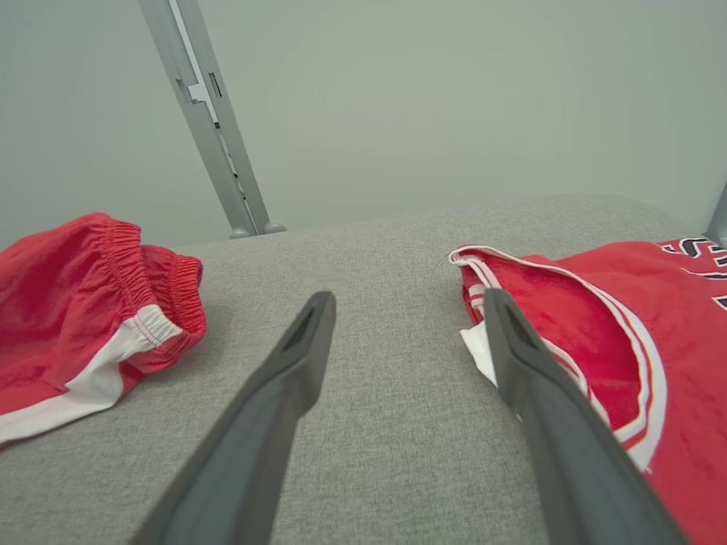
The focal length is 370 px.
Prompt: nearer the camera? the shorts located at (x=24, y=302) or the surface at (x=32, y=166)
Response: The shorts located at (x=24, y=302).

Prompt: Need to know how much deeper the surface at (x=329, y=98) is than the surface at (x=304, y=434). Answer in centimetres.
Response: 41.2 centimeters.

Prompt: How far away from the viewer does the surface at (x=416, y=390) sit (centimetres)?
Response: 20.9 centimeters.

